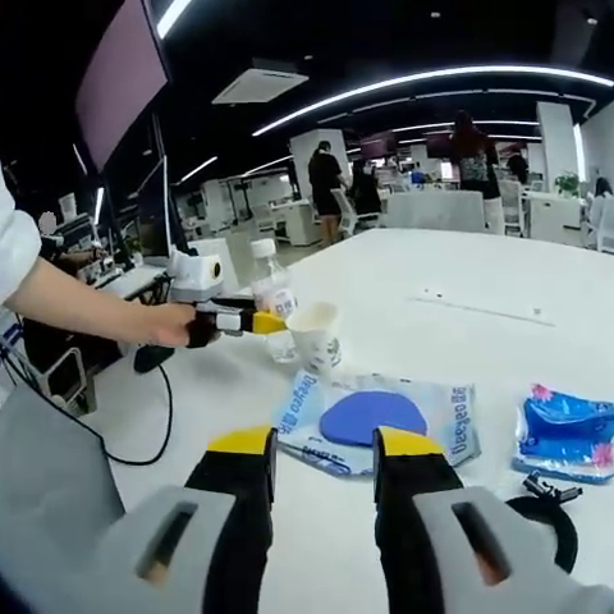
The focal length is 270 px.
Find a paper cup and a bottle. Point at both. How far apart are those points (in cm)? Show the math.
Paper cup: at (316, 354), depth ~ 32.8 cm
Bottle: at (274, 294), depth ~ 35.0 cm
Offset across the image ~ 9.4 cm
Depth offset = 35.0 - 32.8 = 2.2 cm
Total distance = sqrt(offset across the image**2 + depth offset**2) = sqrt(9.4**2 + 2.2**2) = 9.7 cm
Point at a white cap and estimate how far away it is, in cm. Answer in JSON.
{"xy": [265, 246], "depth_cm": 34.1}
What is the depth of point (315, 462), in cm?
23.6
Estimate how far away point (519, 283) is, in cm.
47.4
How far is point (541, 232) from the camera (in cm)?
188.9
